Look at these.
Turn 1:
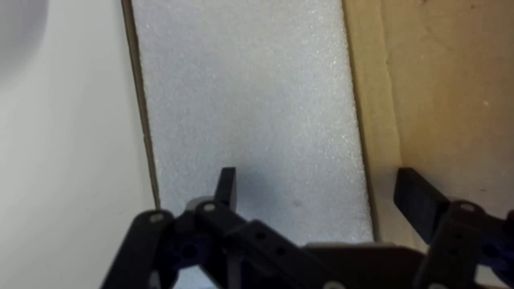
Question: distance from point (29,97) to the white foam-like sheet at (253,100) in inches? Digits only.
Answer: 6.1

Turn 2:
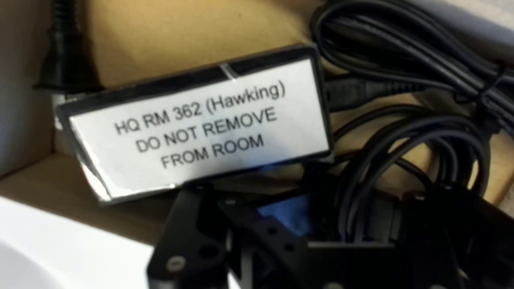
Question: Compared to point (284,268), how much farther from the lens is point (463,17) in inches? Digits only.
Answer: 1.9

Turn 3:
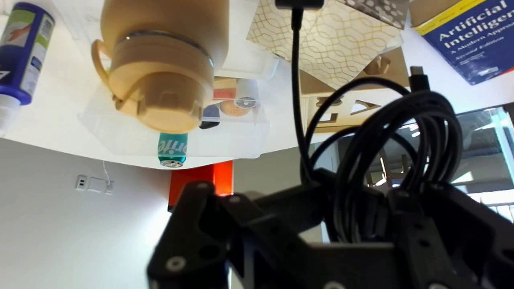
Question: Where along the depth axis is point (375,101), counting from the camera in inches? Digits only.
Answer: 17.5

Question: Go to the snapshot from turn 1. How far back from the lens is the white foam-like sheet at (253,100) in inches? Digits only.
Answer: 6.7

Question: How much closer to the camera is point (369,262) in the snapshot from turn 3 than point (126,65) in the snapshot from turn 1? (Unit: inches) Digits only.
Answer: 4.4

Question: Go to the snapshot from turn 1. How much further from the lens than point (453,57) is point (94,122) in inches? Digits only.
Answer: 2.0

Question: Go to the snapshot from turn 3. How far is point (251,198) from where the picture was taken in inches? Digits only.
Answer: 5.0

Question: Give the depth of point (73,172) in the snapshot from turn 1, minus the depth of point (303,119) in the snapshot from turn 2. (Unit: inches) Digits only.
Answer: 3.0

